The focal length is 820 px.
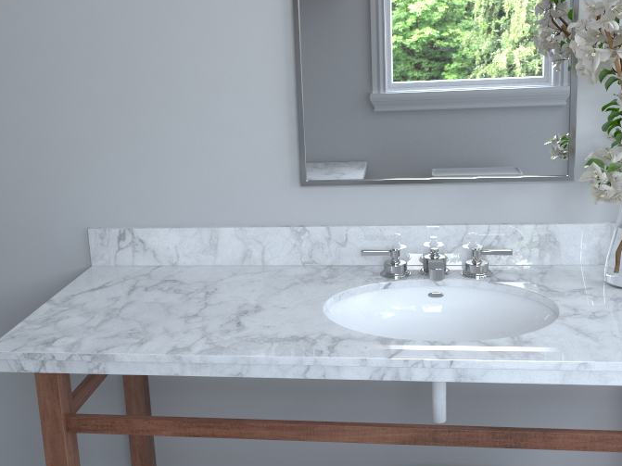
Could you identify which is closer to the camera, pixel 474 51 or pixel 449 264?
pixel 474 51

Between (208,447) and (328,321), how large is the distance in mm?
838

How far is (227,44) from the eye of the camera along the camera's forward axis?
2140mm

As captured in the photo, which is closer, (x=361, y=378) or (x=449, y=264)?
(x=361, y=378)

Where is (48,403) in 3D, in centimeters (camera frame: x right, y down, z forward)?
(-57, 37, 178)

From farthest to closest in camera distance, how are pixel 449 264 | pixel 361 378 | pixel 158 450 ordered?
1. pixel 158 450
2. pixel 449 264
3. pixel 361 378

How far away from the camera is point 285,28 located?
83.1 inches

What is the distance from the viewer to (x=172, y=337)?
1772mm

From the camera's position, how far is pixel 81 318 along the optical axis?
1910 millimetres

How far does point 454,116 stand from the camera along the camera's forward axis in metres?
2.09

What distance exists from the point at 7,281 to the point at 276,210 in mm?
842

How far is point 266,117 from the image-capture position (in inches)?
85.7

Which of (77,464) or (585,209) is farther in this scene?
(585,209)

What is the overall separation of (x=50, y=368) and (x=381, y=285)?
2.71ft

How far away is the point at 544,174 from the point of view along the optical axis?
6.91 ft

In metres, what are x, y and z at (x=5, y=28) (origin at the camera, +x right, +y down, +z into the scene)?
(-0.84, -0.56, 2.20)

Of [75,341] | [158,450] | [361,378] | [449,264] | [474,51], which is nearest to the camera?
[361,378]

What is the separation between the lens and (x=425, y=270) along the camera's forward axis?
213cm

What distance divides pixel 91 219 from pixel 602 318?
4.49 feet

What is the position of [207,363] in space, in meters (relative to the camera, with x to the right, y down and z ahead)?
(-0.21, 0.27, 1.68)

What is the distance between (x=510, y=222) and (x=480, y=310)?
0.86 ft

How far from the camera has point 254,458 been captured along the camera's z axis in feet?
8.01

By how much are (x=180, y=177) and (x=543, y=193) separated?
0.96m
